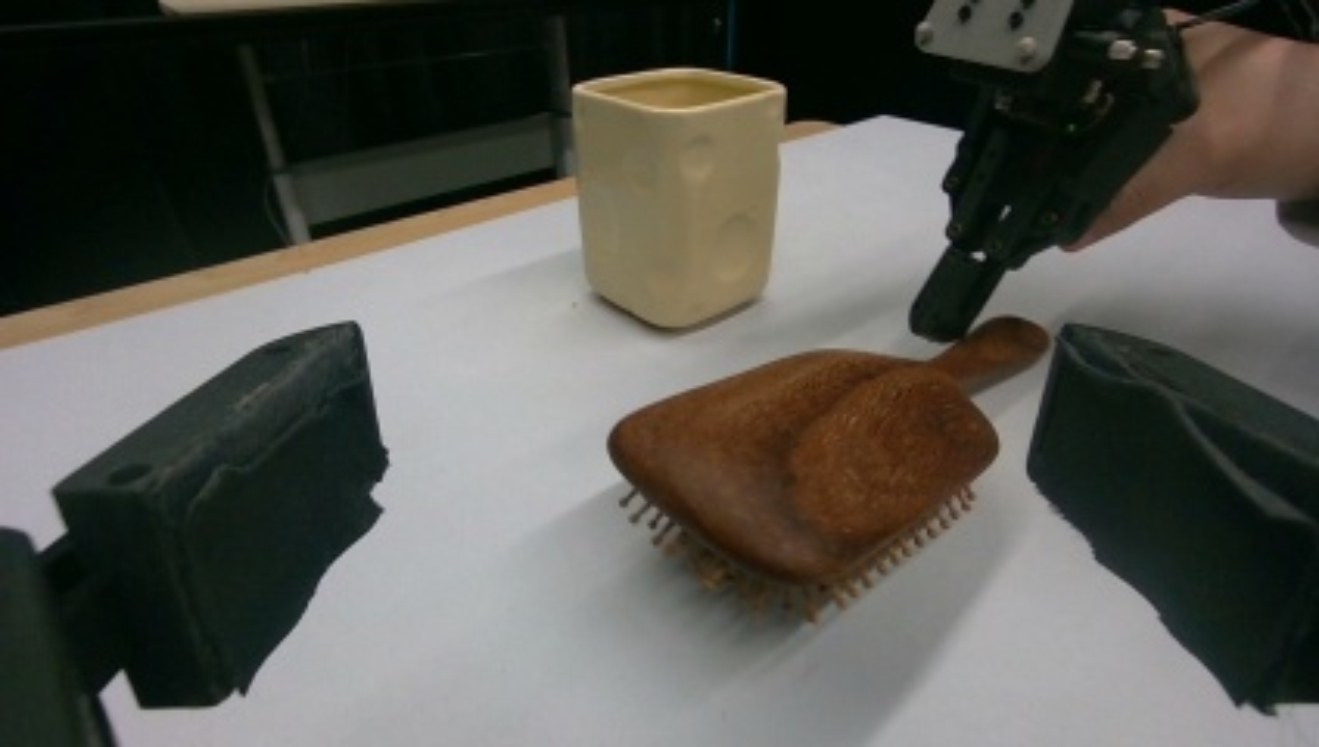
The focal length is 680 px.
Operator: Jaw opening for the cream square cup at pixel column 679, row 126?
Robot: 9.7 centimetres
